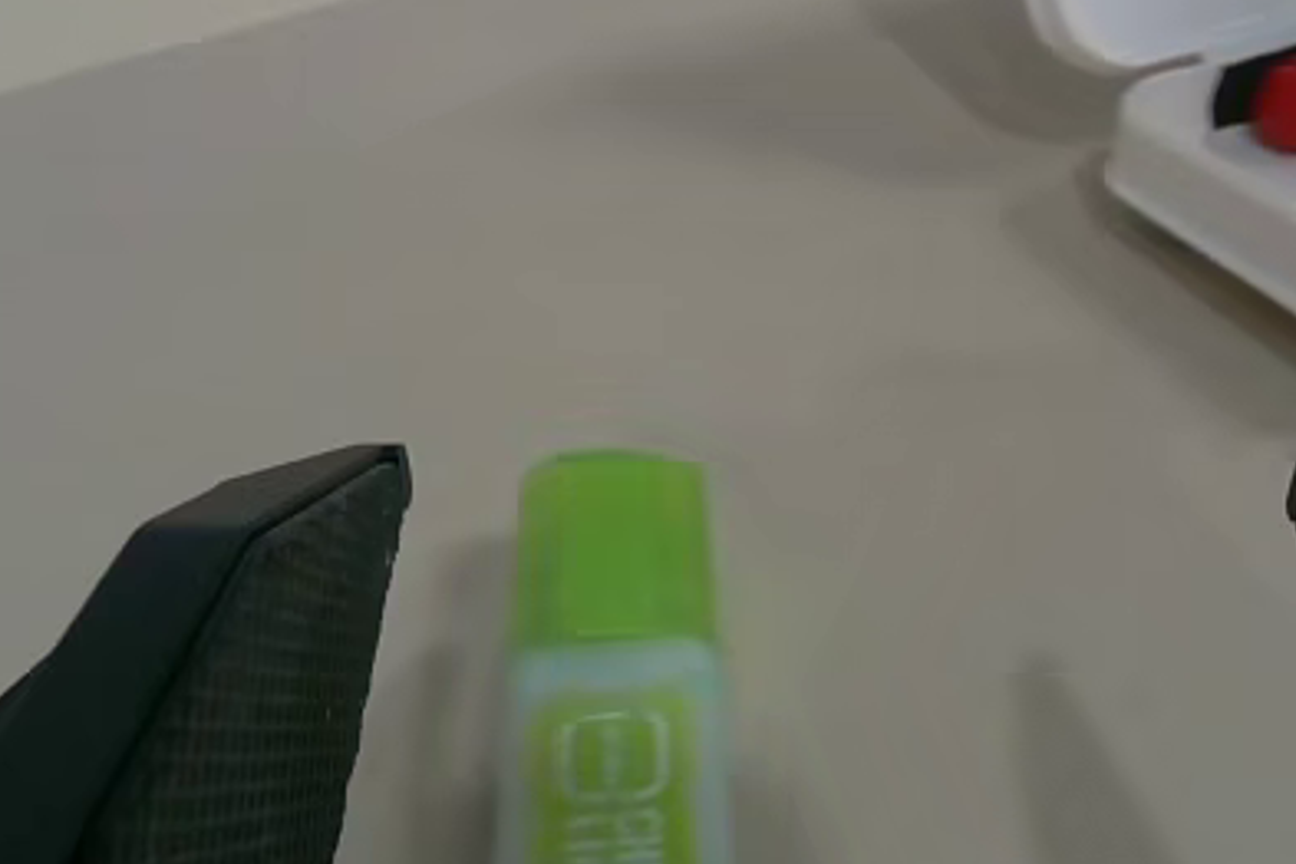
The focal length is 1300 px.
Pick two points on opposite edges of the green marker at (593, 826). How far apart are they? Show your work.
Actual span ≈ 2.4 cm
Opposite edges: (502, 826), (730, 826)
Span in pixels = 730 − 502 = 228 px
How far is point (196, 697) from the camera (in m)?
0.066
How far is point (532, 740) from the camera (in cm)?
14.0
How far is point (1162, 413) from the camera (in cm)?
20.0
